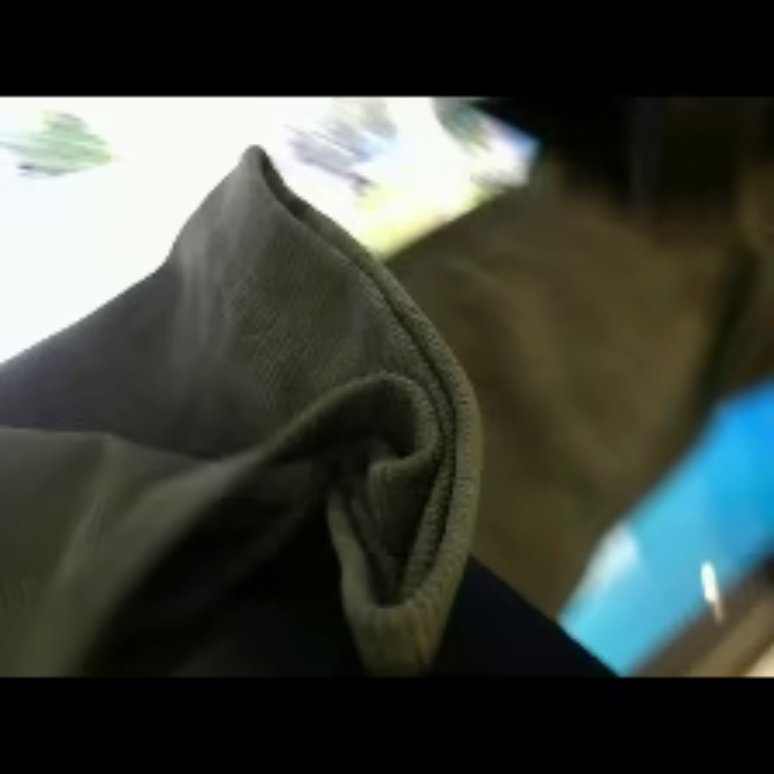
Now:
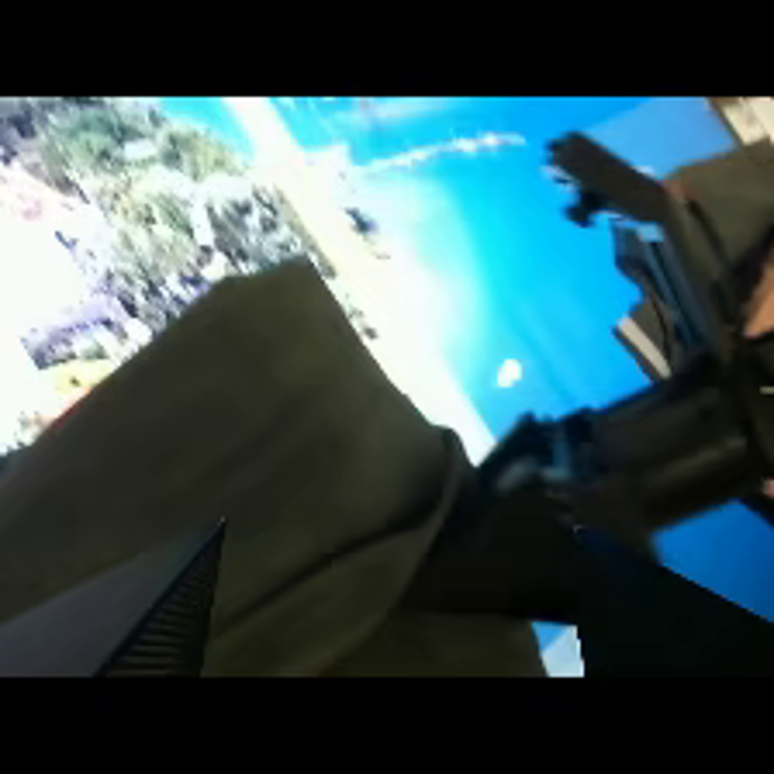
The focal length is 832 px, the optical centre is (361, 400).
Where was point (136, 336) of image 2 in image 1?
[393, 148]
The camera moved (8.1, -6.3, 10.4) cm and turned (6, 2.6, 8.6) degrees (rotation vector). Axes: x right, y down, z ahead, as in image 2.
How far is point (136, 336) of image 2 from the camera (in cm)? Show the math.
In image 1: (393, 148)
Lens distortion: small
Corrected for the turn = (393, 148) rotated by (-6, -2.6, -8.6) degrees = (324, 241)
Shift in x = 324 - 136 = 188 px
Pixels from centre = 324 - 361 = -37 px
Depth = (focal length × move right - pixels from centre × move ahead) / shift = (832 × 8.1 - (-37) × 10.4) / 188 = (6739.2 - (-384.8)) / 188 = 7124 / 188 = 37.9 cm
